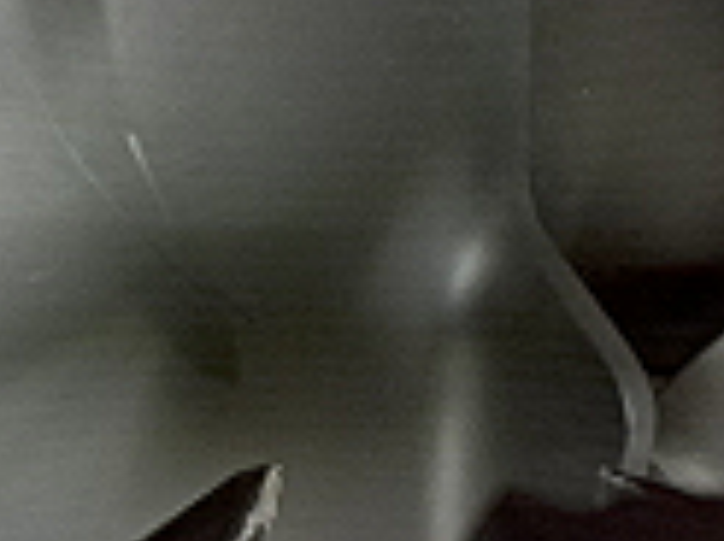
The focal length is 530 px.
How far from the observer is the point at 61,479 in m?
0.123

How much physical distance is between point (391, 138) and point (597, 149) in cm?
12.0

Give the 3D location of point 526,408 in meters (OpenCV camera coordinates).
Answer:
(0.048, 0.041, 0.156)

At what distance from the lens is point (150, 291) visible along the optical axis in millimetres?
128

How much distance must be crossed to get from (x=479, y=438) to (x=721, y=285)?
172mm

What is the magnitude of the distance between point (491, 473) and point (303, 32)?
0.141 metres

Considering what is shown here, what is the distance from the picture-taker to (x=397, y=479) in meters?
0.165

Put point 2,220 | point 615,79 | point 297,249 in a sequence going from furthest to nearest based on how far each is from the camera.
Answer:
point 615,79 > point 297,249 > point 2,220

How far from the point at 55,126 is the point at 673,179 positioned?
25.0 cm

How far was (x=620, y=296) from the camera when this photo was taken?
0.240m

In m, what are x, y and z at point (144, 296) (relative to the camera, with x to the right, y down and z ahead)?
(-0.054, 0.007, 0.127)

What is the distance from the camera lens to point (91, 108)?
11.8cm

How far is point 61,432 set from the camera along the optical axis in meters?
0.122

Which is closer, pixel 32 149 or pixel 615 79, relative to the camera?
pixel 32 149

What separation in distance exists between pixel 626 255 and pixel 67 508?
0.234 metres

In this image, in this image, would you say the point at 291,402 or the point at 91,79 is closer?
the point at 91,79

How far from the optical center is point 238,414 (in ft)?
0.463

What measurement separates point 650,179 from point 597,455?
0.149 m

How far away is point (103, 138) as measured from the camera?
120 mm

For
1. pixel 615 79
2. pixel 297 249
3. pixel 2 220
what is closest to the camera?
pixel 2 220

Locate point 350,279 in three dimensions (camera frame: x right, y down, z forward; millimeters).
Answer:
(-4, 3, 151)

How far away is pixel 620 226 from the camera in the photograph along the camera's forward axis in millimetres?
240

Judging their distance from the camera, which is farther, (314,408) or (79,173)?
(314,408)
